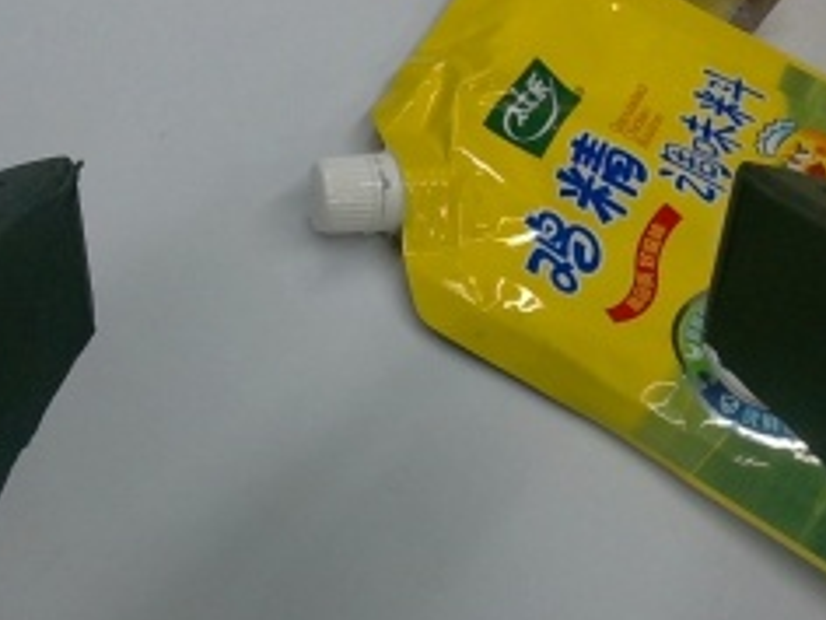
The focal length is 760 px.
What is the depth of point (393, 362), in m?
0.19
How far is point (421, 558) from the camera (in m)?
0.17
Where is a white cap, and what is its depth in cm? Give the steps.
Location: (358, 194)
Edge pixels: (313, 194), (404, 194)
Size in the image = 404 - 313 = 91 px
Real size ≈ 2.3 cm
Distance = focal length · real size / size in the image = 760 · 2.3 / 91 = 19.2 cm
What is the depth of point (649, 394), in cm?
18.1
